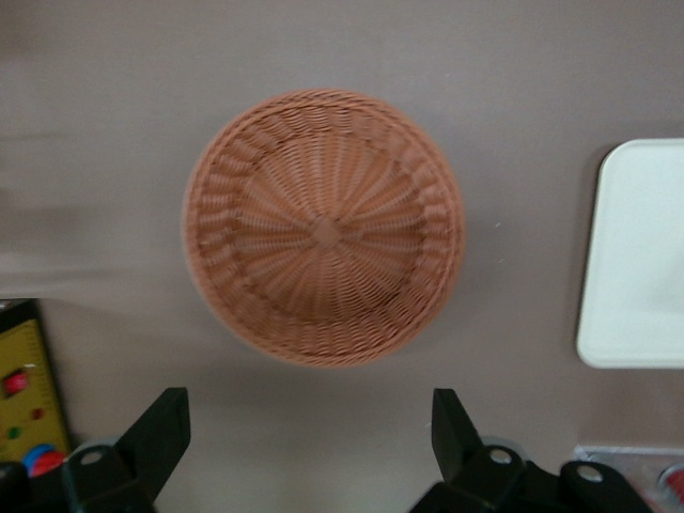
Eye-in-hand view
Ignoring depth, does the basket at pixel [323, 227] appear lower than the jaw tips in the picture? no
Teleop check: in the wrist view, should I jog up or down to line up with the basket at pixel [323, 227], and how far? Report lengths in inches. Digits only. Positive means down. -1.6
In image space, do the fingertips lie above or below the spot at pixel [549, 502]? above
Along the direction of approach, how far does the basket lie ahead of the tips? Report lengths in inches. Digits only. 12.6
